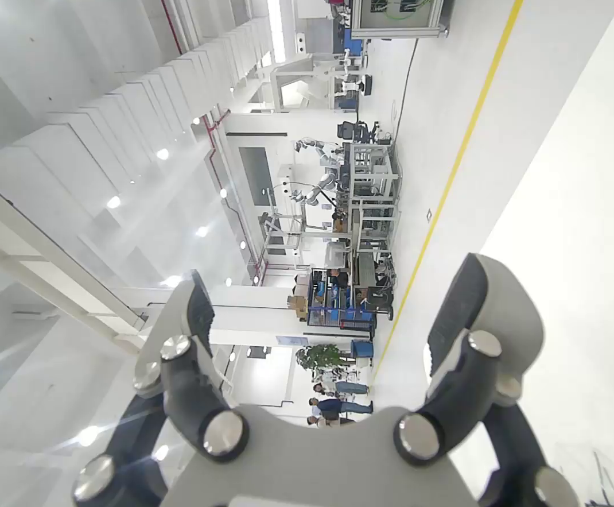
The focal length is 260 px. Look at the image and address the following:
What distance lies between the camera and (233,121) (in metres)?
6.649

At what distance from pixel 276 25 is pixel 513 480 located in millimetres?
6791

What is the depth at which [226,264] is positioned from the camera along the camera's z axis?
7018mm

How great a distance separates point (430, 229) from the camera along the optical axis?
2.631 metres

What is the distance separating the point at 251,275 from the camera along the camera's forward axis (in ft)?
25.367

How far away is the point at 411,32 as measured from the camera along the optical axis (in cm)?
241.5

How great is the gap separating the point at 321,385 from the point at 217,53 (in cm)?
710.5

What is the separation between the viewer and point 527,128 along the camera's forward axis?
134.6cm

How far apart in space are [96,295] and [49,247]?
3.831 feet

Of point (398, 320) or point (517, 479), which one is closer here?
point (517, 479)

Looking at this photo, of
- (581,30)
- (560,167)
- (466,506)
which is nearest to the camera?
(466,506)

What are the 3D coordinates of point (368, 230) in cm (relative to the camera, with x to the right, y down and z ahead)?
(109.1, -40.3, 444.8)

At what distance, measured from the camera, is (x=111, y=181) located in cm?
353.2

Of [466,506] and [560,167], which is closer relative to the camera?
[466,506]

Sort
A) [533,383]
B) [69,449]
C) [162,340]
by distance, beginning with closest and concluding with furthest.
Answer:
1. [162,340]
2. [533,383]
3. [69,449]

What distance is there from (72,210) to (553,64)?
440.8 cm

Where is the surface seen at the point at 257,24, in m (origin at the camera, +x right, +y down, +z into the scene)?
(-0.993, -4.688, 5.308)

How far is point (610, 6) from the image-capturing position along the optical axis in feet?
2.998

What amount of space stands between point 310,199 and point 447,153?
2045 millimetres

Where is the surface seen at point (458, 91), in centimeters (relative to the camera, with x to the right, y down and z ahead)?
(130.1, -139.2, 210.2)

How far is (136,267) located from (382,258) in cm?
439.7

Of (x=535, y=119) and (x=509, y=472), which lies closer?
(x=509, y=472)

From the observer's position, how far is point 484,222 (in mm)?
1700
